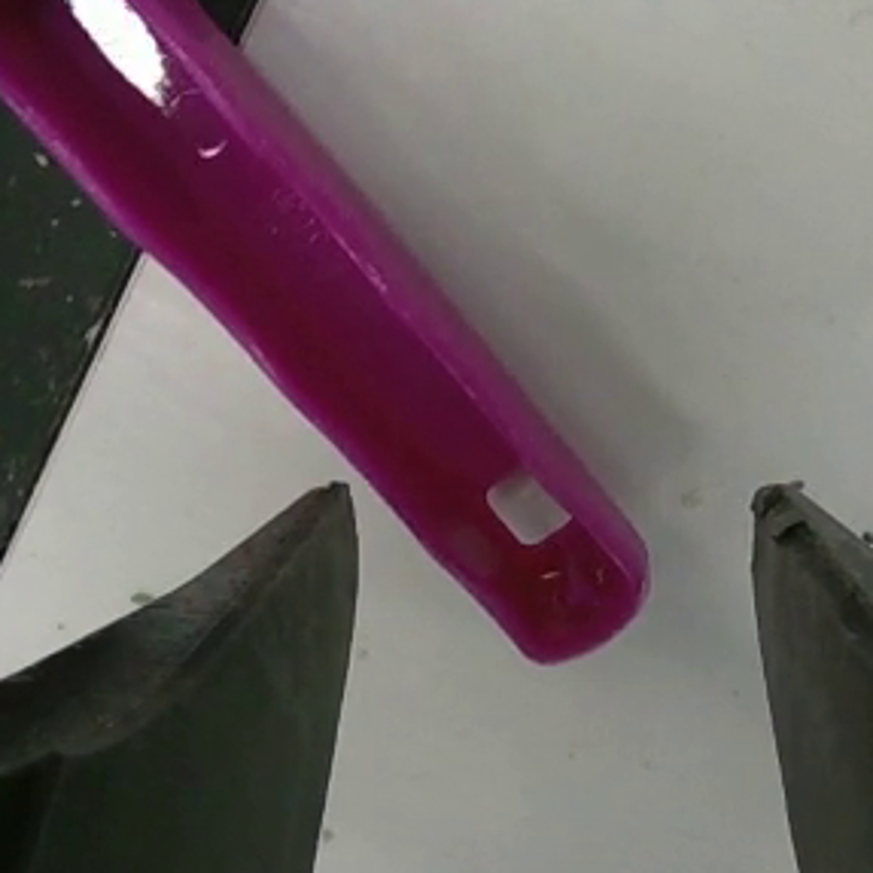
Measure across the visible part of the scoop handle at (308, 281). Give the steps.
Physical size ≈ 2.4 cm
Edge pixels: (243, 345), (376, 216)
Size in the image = √((376 - 243)² + (345 - 216)²) = 185 px
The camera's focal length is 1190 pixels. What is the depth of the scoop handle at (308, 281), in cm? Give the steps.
Distance = focal length · physical size / size in the image = 1190 · 2.4 / 185 = 15.4 cm
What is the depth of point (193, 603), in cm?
10.3
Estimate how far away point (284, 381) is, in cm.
15.3
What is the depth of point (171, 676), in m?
0.087
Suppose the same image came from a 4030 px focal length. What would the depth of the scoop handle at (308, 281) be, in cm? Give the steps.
Distance = focal length · physical size / size in the image = 4030 · 2.4 / 185 = 52.3 cm
